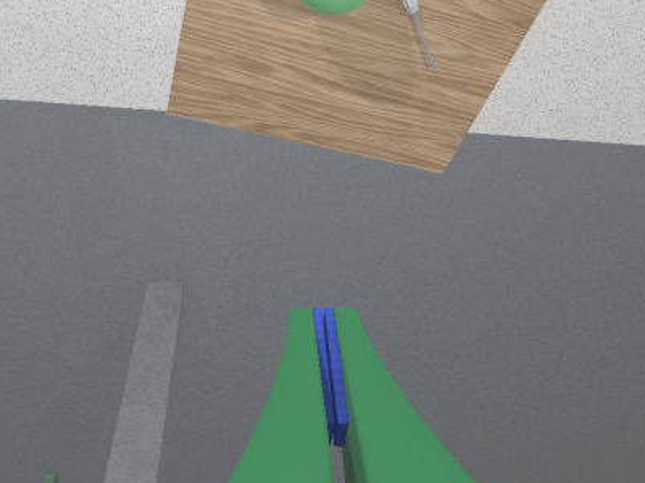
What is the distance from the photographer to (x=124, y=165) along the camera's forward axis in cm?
141.7

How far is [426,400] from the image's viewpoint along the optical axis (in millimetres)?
2751

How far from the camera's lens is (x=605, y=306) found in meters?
2.330

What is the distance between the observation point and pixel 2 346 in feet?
6.492

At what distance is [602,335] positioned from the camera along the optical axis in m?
2.504

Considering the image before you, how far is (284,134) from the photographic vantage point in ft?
1.607

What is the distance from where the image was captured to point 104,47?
1.289 feet
